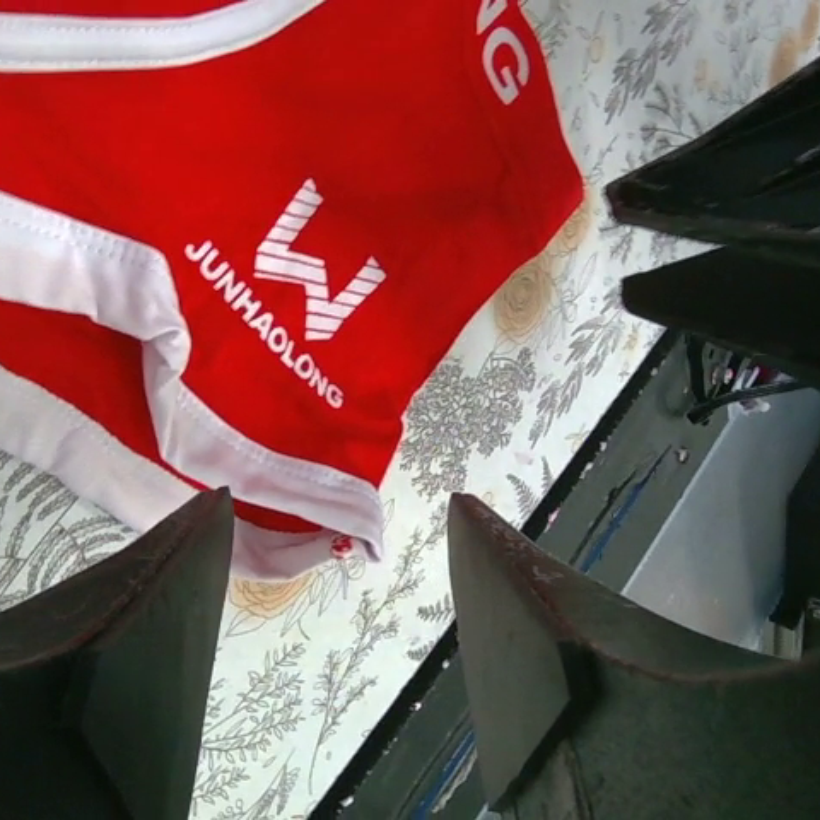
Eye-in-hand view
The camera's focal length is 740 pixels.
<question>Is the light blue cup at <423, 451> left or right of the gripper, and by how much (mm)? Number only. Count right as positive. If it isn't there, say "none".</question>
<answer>none</answer>
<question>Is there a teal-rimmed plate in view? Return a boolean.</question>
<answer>False</answer>
<question>Report the distance the underwear at <217, 154> lies ahead of the fingertips along the gripper's heading. Measure in mm. Number only. If it isn't there, say "none".</question>
<answer>77</answer>
